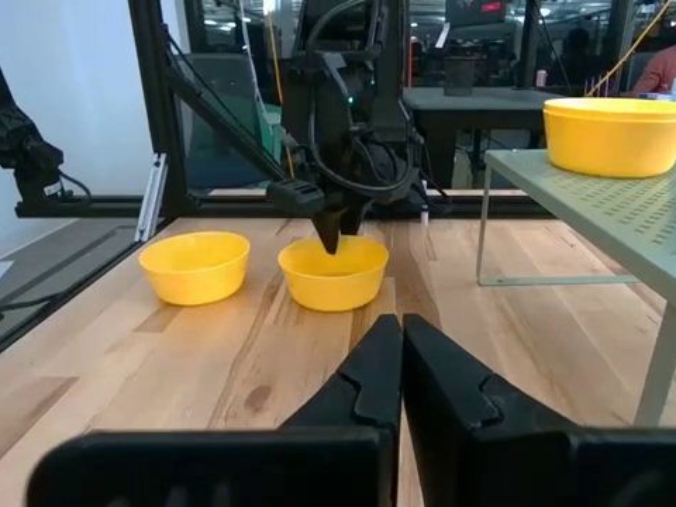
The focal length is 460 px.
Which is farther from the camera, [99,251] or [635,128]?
[99,251]

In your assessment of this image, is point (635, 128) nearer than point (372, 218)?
Yes

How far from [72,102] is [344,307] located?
308.5 cm

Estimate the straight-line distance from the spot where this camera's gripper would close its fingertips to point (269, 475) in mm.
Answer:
76

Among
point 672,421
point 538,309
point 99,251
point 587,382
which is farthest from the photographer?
point 99,251

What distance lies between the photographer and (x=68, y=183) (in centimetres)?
83.2

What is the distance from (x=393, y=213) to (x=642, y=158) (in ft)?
1.433

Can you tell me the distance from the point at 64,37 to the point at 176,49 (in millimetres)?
2688

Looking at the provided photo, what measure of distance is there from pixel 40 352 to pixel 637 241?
1.566 feet

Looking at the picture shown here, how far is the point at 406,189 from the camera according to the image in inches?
18.13

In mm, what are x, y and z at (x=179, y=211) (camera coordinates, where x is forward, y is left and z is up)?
(777, 264, 69)

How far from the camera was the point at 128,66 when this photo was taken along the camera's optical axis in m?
3.182

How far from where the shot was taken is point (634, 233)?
238mm

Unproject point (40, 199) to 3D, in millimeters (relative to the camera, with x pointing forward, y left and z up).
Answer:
(792, 503, 91)

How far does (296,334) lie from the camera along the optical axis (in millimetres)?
440

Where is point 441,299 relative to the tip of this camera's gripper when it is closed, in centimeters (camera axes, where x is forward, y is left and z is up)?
(38.4, -9.7, -3.1)

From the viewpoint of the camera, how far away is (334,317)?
465 millimetres

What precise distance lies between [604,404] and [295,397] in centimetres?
23.5

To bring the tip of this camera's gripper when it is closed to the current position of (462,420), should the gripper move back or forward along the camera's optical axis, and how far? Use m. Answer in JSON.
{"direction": "back", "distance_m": 0.049}

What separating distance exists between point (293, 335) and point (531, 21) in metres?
1.349

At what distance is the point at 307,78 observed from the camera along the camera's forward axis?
39.2cm

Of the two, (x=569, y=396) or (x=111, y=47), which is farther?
(x=111, y=47)

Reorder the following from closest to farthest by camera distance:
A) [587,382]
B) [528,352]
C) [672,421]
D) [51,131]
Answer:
[672,421] → [587,382] → [528,352] → [51,131]

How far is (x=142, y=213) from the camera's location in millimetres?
708

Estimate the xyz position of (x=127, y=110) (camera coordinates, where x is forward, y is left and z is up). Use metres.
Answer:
(3.207, 1.448, 0.984)

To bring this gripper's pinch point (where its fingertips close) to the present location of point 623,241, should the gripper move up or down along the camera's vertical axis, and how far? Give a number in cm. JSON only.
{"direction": "up", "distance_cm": 2.5}

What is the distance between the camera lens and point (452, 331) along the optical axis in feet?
1.420
